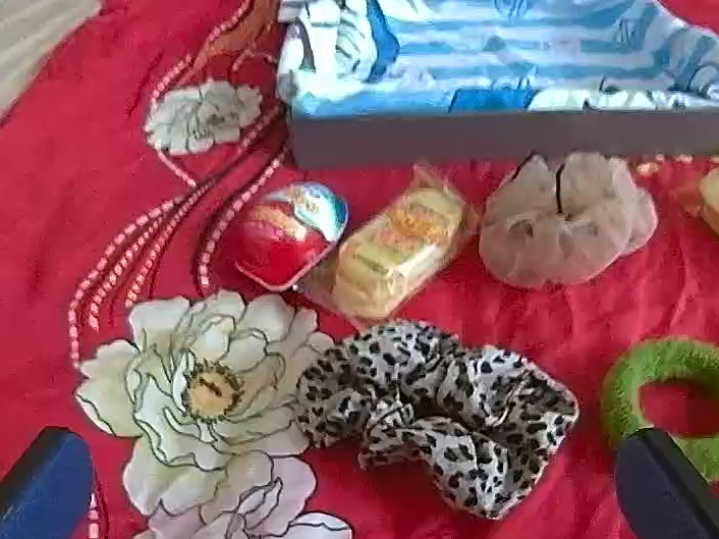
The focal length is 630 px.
To slide the beige scrunchie at (552,225) toward the centre of the photo, which side of it should I push, right or left?
right
Which side of the image centre has room free of the beige scrunchie at (552,225), right or left?
left
